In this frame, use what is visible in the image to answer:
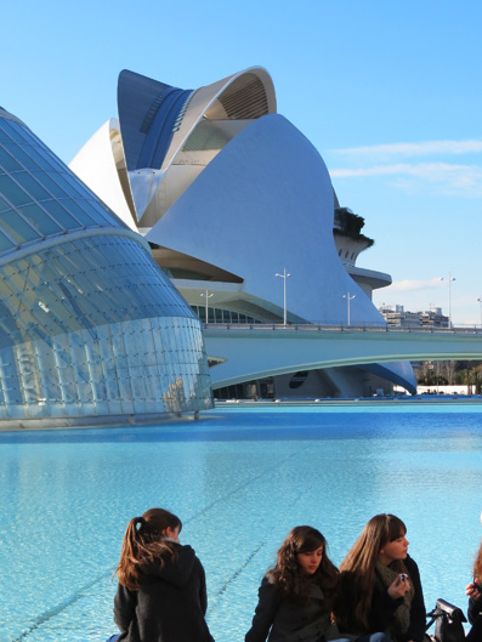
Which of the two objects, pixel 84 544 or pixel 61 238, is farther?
pixel 61 238

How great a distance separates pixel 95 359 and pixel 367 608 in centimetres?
2083

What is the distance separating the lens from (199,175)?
60.1 metres

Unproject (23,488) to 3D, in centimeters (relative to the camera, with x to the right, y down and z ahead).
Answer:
(-255, 197, 1270)

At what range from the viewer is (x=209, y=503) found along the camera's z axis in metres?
11.5

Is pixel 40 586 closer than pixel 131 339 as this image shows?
Yes

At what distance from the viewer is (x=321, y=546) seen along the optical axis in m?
4.83

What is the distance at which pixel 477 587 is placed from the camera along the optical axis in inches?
208

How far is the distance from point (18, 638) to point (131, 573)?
1751 millimetres

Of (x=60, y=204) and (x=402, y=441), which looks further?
(x=60, y=204)

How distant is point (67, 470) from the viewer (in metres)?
14.8

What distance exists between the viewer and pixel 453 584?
7569mm

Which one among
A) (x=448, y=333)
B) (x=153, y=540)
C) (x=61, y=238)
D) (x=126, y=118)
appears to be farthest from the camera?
(x=126, y=118)

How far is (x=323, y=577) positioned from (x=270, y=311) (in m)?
59.5

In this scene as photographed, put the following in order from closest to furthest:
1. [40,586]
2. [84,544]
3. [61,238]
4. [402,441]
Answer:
1. [40,586]
2. [84,544]
3. [402,441]
4. [61,238]

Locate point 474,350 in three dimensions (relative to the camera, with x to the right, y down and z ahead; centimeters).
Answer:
(1178, 147, 5403)

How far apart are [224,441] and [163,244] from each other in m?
37.7

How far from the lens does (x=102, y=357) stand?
2570cm

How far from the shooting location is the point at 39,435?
21.8 meters

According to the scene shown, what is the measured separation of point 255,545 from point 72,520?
2199 mm

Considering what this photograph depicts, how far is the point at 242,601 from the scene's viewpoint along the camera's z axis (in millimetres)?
7167

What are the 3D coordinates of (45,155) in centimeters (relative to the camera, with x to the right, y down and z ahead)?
(-513, -433, 2797)

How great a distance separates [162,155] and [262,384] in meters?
18.0
